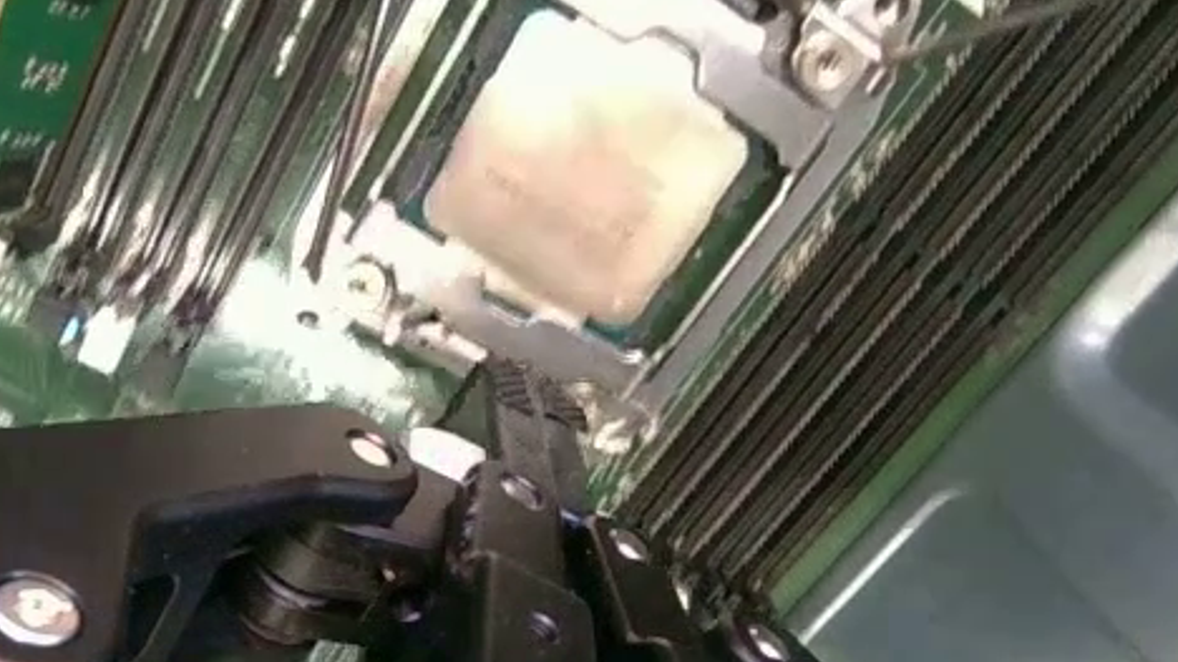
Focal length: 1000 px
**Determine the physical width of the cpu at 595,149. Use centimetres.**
Best guess: 4.3 centimetres.

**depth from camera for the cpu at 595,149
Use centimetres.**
Roughly 16.2 centimetres from the viewpoint.

